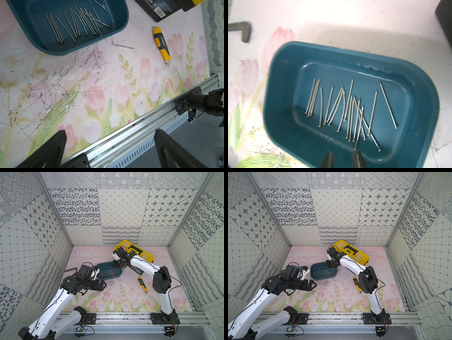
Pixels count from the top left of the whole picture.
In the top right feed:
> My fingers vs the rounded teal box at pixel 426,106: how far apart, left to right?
My estimate is 9.3 cm right.
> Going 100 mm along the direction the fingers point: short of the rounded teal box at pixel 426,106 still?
no
